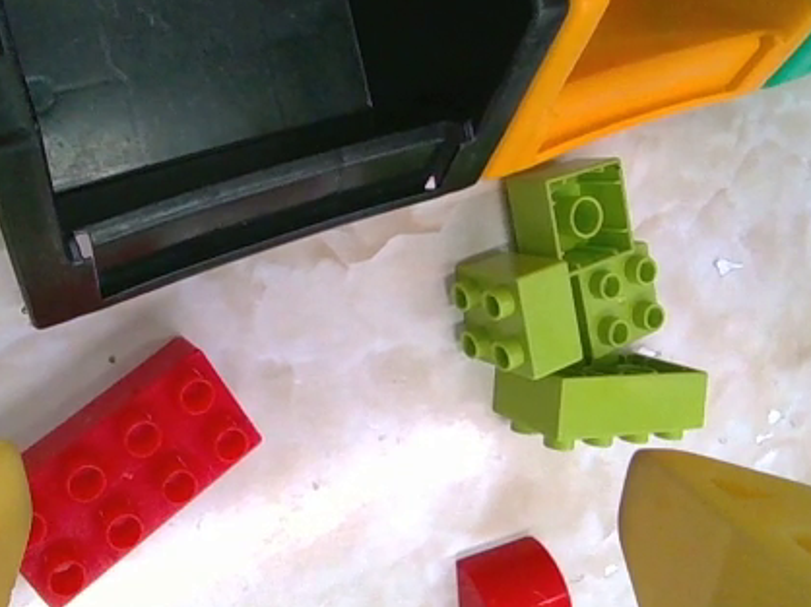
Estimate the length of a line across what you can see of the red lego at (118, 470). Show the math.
True span ≈ 3.5 cm
Endpoints: (73, 416), (162, 524)
Apparent span = √((162 − 73)² + (524 − 416)²) = 140 px
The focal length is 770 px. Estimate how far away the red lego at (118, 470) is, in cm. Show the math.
Distance from the camera = focal length × true span / apparent span = 770 × 3.5 / 140 = 19.2 cm
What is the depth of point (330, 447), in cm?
23.1
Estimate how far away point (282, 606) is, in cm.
22.6
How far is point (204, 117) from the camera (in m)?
0.208
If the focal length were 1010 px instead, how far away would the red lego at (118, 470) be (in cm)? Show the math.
Distance from the camera = focal length × true span / apparent span = 1010 × 3.5 / 140 = 25.2 cm
